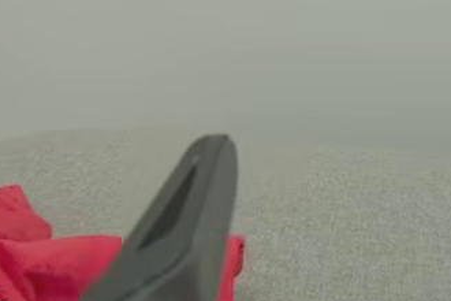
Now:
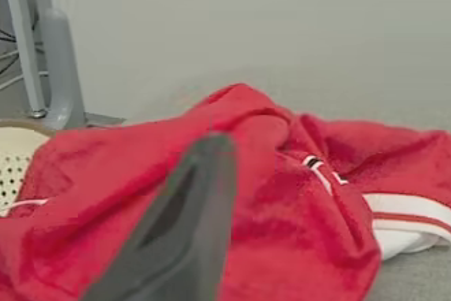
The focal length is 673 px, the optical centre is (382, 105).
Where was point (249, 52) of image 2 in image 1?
[76, 98]
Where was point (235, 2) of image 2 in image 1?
[54, 43]
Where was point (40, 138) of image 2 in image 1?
out of view
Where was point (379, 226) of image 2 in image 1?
out of view
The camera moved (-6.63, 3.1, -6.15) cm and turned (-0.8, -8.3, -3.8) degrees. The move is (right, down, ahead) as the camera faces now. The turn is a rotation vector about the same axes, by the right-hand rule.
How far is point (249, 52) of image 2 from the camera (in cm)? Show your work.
In image 1: (76, 98)
Lens distortion: small
With the camera's turn undone = (76, 98) rotated by (0.8, 8.3, 3.8) degrees = (188, 73)
Parallax in x = 188 − 249 = -61 px
Pixels from centre = 188 − 382 = -194 px
Depth = (focal length × move right − pixels from centre × move ahead) / parallax = (673 × (-6.63) − (-194) × (-6.15)) / (-61) = (-4461.99 − 1193.1) / (-61) = -5655.09 / (-61) = 92.7 cm
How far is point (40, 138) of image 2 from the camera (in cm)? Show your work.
In image 1: out of view, so can't triangulate
Estimated depth ≈ 84.9 cm
